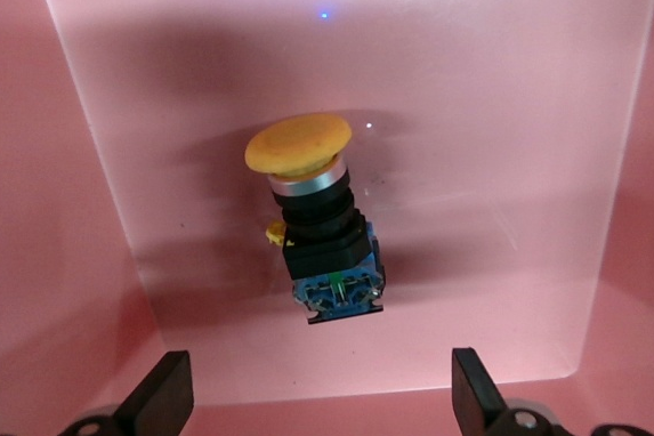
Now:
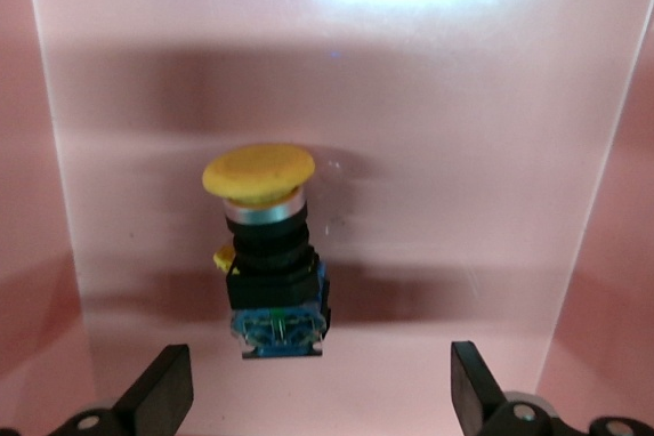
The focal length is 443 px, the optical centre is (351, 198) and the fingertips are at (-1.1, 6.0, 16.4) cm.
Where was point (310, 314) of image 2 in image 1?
[366, 273]
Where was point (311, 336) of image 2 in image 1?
[370, 293]
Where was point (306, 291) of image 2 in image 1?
[360, 252]
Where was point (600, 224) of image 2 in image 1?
[642, 132]
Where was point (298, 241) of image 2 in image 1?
[345, 205]
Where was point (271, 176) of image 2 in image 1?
[312, 146]
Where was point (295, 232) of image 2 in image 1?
[340, 197]
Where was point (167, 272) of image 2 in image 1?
[223, 253]
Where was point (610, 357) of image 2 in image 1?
out of view
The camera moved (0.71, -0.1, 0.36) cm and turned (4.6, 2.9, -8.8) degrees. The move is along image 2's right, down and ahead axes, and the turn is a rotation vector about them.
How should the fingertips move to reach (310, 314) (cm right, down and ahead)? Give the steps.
Same point in image 1: (366, 273)
Lens distortion: small
Corrected for the turn = (366, 273) rotated by (-4.6, -2.9, 8.8) degrees = (329, 310)
Disparity in x = 329 - 310 = 19 px
Pixels from centre = 329 - 351 = -22 px
Depth = (focal length * move right - pixels from centre * move ahead) / disparity = (443 * 0.71 - (-22) * 0.36) / 19 = (314.53 - (-7.92)) / 19 = 322.45 / 19 = 17.0 cm
Right of the camera = (x - centre x) * depth / focal length = (310 - 351) * 17.0 / 443 = -1.6 cm
Down from the camera = (y - centre y) * depth / focal length = (314 - 198) * 17.0 / 443 = 4.5 cm
Offset = (right, down, depth) - fingertips = (-1.6, 4.5, 17.0) - (-1.1, 6.0, 16.4) = (-0.5, -1.5, 0.6) cm
Would the fingertips close on that exact spot? maybe
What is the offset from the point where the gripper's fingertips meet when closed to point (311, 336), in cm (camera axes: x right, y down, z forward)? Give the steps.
Same point in image 1: (370, 293)
Lens distortion: small
Corrected for the turn = (370, 293) rotated by (-4.6, -2.9, 8.8) degrees = (330, 331)
Disparity in x = 330 - 311 = 19 px
Pixels from centre = 330 - 351 = -21 px
Depth = (focal length * move right - pixels from centre * move ahead) / disparity = (443 * 0.71 - (-21) * 0.36) / 19 = (314.53 - (-7.56)) / 19 = 322.09 / 19 = 17.0 cm
Right of the camera = (x - centre x) * depth / focal length = (311 - 351) * 17.0 / 443 = -1.5 cm
Down from the camera = (y - centre y) * depth / focal length = (336 - 198) * 17.0 / 443 = 5.3 cm
Offset = (right, down, depth) - fingertips = (-1.5, 5.3, 17.0) - (-1.1, 6.0, 16.4) = (-0.4, -0.7, 0.6) cm
Would the fingertips close on that exact spot? maybe
